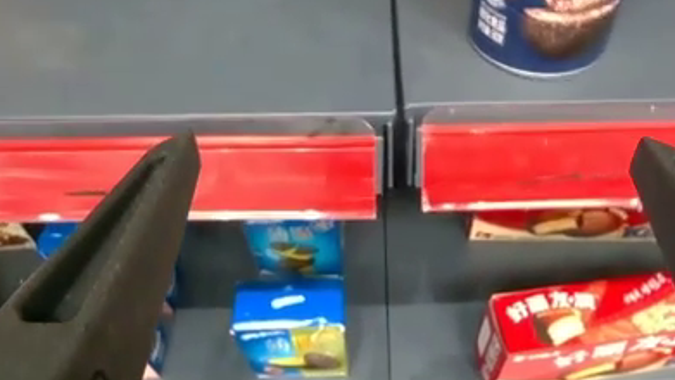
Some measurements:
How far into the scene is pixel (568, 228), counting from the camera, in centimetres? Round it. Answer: Pixel (568, 228) sits about 65 cm away.
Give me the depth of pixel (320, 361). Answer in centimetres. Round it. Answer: The camera is 56 cm from pixel (320, 361).
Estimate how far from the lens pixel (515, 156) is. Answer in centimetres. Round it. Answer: Close to 25 cm.
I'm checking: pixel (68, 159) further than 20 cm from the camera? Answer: Yes
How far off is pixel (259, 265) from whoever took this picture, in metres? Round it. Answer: Looks like 0.65 m.
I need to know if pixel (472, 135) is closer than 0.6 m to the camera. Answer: Yes
